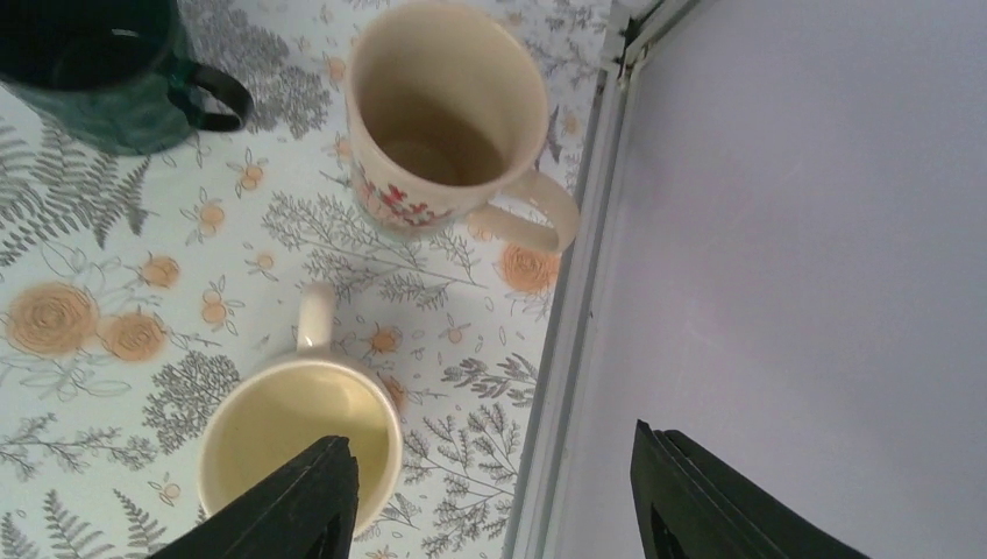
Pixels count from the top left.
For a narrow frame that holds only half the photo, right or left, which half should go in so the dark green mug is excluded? right
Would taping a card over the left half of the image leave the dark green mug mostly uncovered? no
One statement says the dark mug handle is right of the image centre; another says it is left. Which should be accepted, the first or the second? the second
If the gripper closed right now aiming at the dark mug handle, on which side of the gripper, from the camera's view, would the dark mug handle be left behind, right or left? left
